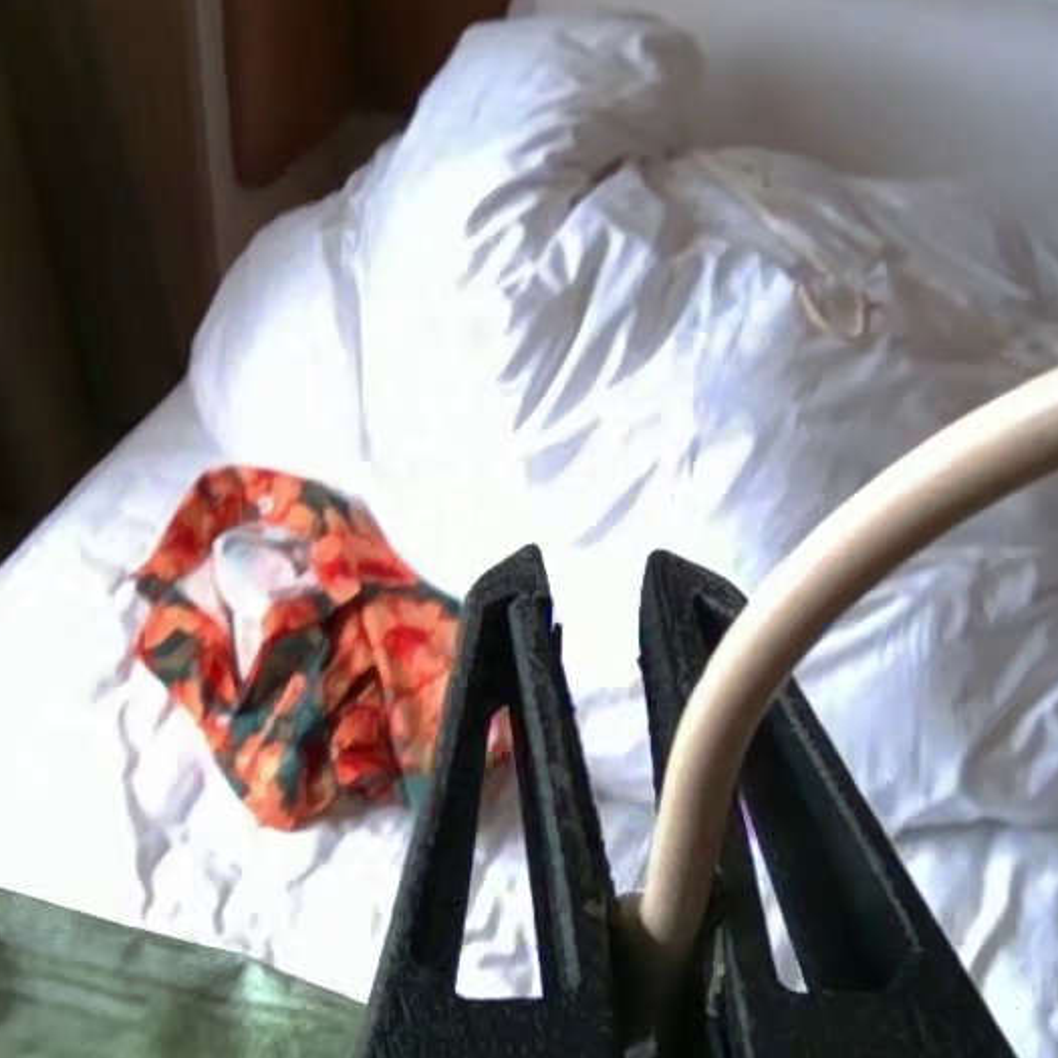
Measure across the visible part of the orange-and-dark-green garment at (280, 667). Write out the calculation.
Real span ≈ 22.6 cm
Opposite edges: (208, 739), (395, 555)
Apparent span = √((395 - 208)² + (739 - 555)²) = 262 px
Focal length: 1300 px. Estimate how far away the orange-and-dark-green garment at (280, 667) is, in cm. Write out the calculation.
Depth = focal length × real span / apparent span = 1300 × 22.6 / 262 = 112.1 cm
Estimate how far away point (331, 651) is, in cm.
105.9
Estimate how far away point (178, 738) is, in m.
1.13
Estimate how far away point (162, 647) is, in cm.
118.2
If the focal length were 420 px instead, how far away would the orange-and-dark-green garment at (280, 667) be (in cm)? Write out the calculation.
Depth = focal length × real span / apparent span = 420 × 22.6 / 262 = 36.2 cm
